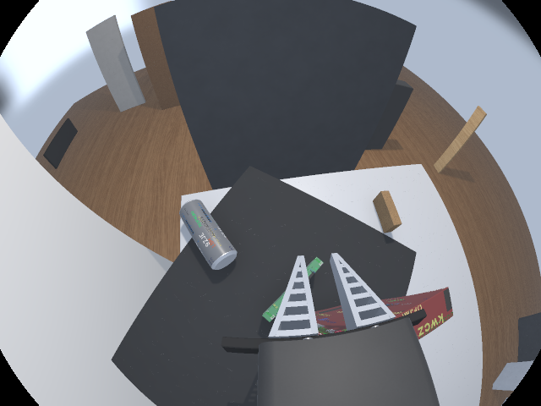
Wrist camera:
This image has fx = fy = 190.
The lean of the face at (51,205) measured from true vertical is 0°.
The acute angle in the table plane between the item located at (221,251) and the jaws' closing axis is 52°.
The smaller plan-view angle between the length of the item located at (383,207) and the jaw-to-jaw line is 85°.
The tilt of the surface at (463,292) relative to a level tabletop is 0°.
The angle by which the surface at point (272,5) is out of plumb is 0°.
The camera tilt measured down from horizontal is 60°.
